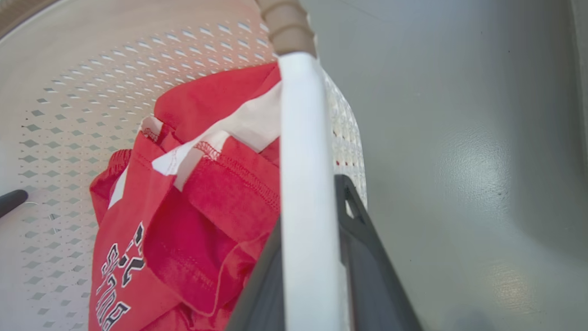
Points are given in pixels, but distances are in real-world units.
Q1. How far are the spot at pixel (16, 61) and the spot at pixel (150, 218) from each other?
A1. roughly 0.132 metres

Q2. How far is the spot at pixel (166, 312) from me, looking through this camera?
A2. roughly 0.144 metres

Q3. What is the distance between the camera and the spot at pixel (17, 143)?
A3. roughly 0.202 metres

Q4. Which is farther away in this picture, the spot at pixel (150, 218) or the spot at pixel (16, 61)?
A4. the spot at pixel (16, 61)

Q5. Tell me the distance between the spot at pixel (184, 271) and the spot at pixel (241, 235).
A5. roughly 0.037 metres

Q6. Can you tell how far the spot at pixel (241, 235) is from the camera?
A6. roughly 0.133 metres

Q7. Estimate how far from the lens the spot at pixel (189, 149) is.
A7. roughly 0.137 metres

